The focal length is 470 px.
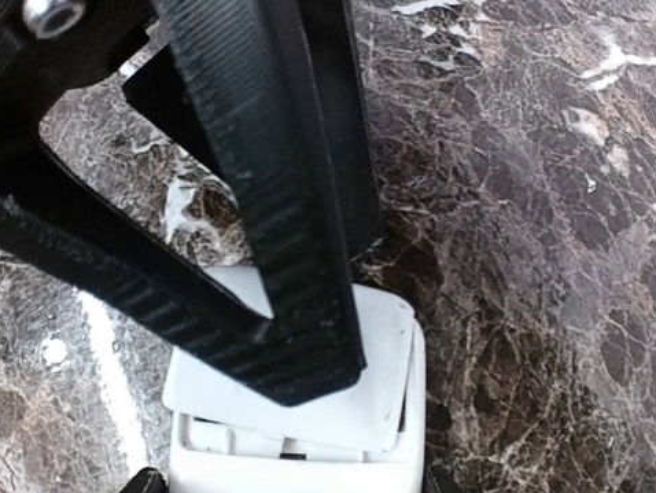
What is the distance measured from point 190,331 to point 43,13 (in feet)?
0.15

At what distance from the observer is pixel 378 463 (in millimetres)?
86

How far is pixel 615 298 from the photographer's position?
0.367 ft

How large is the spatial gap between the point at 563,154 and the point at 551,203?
0.061 ft

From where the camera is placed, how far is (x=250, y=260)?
0.408 ft

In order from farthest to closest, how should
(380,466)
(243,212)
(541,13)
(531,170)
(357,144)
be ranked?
(541,13)
(531,170)
(357,144)
(380,466)
(243,212)

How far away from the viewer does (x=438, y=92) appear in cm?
14.1

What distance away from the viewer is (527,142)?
0.13 meters

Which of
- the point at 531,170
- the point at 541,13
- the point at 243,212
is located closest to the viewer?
the point at 243,212

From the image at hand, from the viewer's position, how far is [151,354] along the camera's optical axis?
0.378 feet

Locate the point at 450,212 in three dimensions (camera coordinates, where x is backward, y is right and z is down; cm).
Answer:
(-12.5, 3.3, -0.9)

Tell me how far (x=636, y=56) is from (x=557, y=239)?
3.63 inches

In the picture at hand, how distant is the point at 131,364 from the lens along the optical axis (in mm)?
115

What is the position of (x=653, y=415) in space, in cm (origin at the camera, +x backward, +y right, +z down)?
(-9.9, 8.7, 4.3)

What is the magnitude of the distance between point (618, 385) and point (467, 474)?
4.6 centimetres

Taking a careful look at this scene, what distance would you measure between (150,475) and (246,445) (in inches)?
0.83

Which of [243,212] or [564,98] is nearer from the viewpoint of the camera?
[243,212]

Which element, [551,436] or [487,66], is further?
[487,66]

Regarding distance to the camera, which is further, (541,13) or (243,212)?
(541,13)

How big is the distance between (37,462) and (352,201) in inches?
4.41

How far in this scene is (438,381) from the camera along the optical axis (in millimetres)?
108

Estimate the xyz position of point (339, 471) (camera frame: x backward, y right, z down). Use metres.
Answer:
(-0.085, 0.003, 0.044)

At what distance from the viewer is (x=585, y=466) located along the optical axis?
3.79 inches
